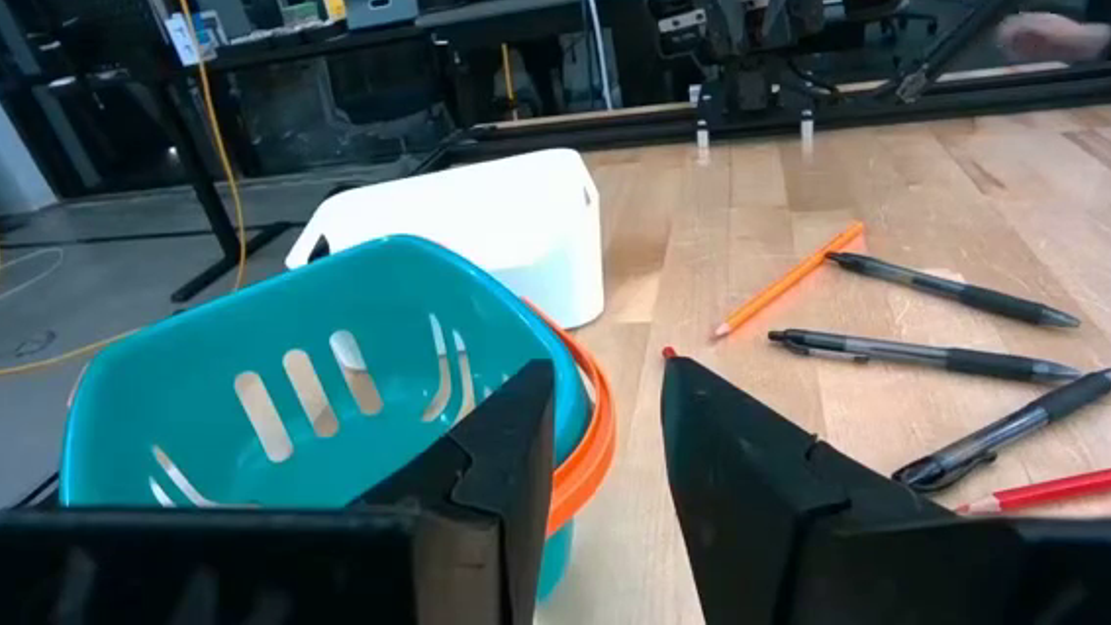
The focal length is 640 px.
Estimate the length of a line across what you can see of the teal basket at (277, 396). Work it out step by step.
Actual size ≈ 19.0 cm
Edge pixels: (67, 431), (554, 334)
Size in pixels = √((554 − 67)² + (431 − 334)²) = 497 px
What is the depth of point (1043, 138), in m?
0.56
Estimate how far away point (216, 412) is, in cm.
32.6
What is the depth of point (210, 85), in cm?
220.8
